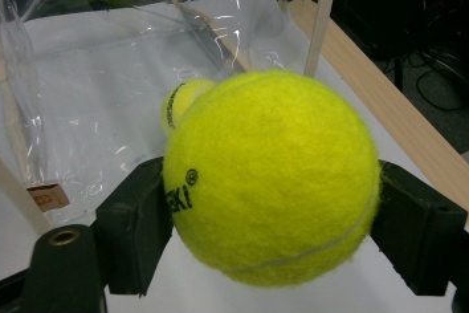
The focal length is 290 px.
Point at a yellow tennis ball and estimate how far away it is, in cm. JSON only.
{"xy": [270, 169], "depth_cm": 6.6}
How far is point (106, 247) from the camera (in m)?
0.067
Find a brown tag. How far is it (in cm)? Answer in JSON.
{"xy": [48, 195], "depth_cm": 19.3}
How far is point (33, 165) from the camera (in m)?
0.247
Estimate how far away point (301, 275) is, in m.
0.072
